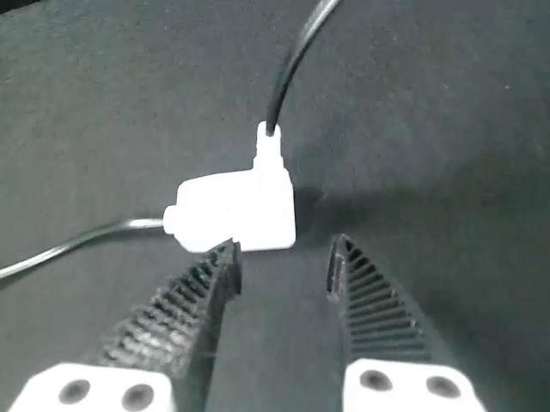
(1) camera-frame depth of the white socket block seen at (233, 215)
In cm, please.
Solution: 15.6 centimeters from the camera.
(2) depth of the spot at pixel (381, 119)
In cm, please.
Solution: 17.5 centimeters from the camera.
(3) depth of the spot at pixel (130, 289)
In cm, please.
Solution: 18.3 centimeters from the camera.
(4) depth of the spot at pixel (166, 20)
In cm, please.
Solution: 21.0 centimeters from the camera.
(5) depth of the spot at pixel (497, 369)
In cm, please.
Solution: 14.7 centimeters from the camera.
